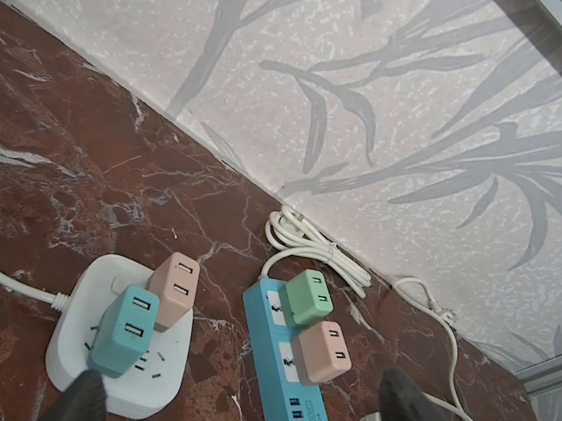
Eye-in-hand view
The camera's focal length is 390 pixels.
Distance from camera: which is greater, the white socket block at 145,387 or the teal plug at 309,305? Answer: the teal plug
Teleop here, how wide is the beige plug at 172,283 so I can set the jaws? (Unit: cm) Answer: approximately 3.8 cm
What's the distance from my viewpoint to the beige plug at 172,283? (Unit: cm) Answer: approximately 29.0 cm
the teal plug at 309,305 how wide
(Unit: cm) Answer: approximately 4.7 cm
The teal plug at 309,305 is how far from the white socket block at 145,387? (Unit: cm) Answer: approximately 16.9 cm
